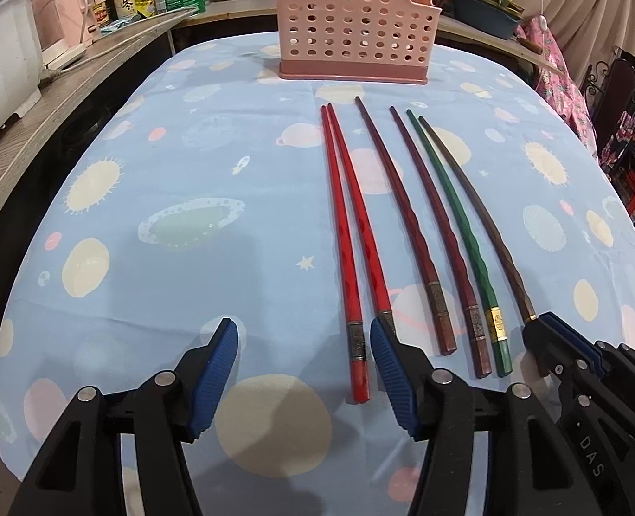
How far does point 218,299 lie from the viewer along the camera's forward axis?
5.78 inches

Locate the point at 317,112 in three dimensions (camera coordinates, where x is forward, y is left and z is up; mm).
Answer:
(238, -1, 133)

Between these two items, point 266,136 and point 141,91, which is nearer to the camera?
point 266,136

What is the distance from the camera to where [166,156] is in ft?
0.677

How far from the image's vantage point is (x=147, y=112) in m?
0.250

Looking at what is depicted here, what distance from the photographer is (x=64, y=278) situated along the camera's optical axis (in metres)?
0.145

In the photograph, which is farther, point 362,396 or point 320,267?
point 320,267

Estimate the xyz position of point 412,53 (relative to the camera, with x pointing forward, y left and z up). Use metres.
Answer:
(0.257, -0.115, 0.236)

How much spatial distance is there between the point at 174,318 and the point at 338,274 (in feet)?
0.309

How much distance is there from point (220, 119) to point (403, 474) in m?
0.296

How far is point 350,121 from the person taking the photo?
231 millimetres

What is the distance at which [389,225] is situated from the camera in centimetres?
17.3

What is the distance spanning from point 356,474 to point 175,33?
2.607ft

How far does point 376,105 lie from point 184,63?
1.023 feet

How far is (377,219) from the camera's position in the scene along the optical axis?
0.176 meters

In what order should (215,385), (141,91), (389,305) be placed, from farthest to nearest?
(141,91)
(389,305)
(215,385)

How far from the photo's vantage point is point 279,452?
0.108m

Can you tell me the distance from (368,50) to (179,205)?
0.259m

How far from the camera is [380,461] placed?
0.348ft

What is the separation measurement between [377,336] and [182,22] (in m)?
0.711

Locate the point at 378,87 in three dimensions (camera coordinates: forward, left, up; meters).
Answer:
(0.271, -0.071, 0.189)

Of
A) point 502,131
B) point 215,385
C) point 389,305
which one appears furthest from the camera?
point 502,131

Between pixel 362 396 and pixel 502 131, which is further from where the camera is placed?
pixel 502 131
